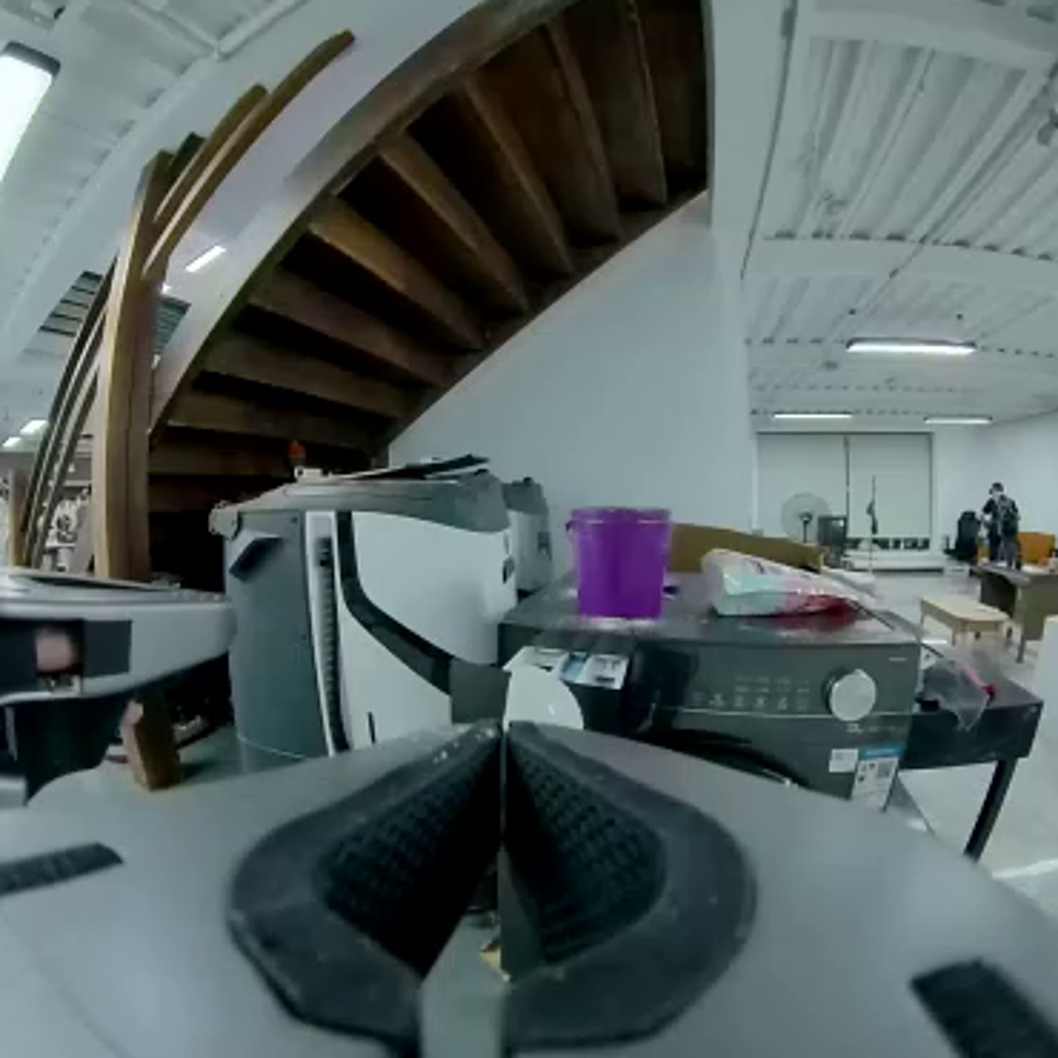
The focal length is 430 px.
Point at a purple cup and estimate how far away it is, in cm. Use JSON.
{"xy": [619, 564], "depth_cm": 63.5}
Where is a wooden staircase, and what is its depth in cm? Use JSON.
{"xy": [453, 204], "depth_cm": 124.2}
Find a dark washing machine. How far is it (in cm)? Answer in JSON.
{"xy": [773, 696], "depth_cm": 48.2}
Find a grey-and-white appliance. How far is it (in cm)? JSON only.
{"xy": [356, 616], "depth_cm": 84.5}
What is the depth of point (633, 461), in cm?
198.6
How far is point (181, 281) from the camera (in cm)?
129.3
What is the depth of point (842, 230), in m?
1.881
